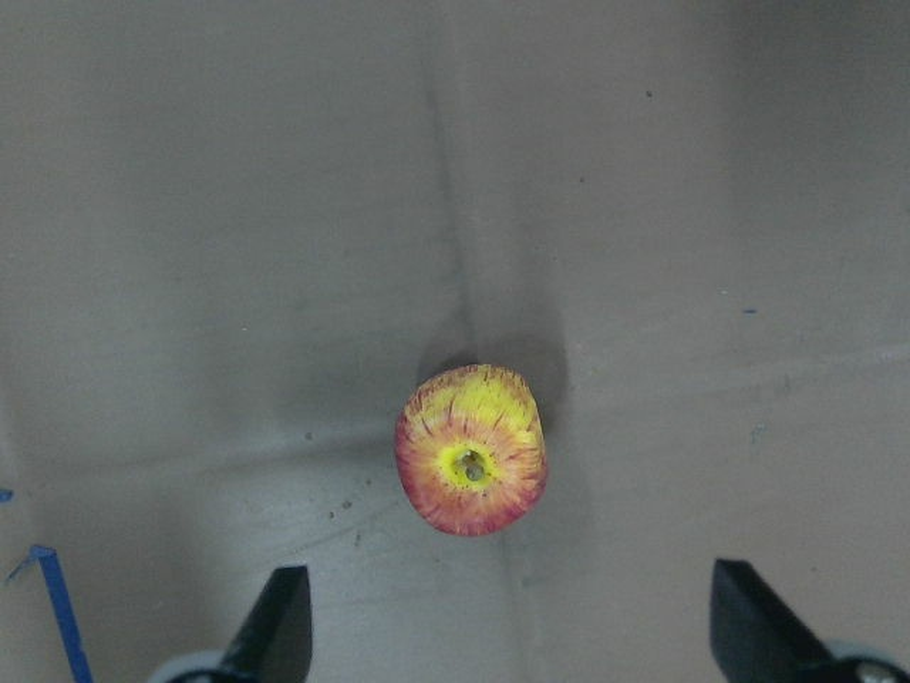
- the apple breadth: 2 in.
